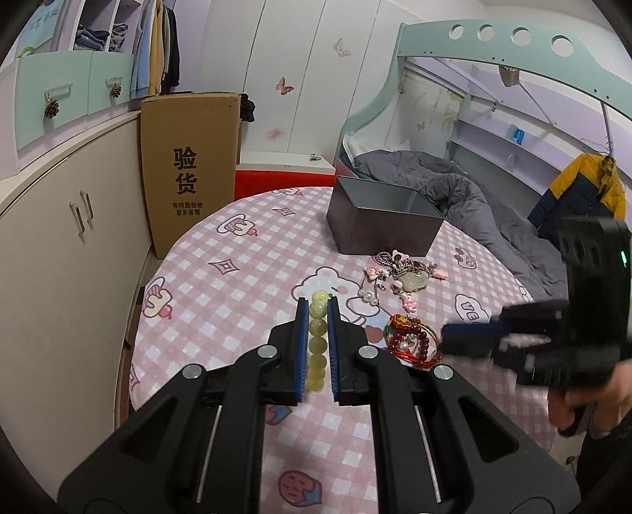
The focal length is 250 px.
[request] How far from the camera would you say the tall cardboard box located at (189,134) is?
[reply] Maybe 834 mm.
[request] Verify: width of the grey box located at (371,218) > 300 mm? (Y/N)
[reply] N
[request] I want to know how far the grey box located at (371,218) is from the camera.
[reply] Looks like 280 mm.
